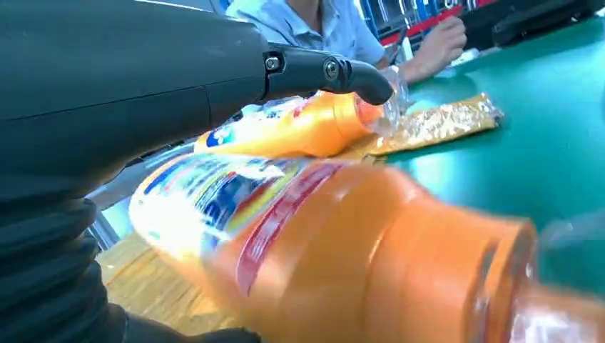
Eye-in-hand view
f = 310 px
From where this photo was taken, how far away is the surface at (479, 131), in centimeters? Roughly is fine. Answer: 24 cm
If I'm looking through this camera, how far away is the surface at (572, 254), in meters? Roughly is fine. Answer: 0.10 m
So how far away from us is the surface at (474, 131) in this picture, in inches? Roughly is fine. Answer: 9 in
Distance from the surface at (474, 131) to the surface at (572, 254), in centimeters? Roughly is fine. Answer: 15 cm
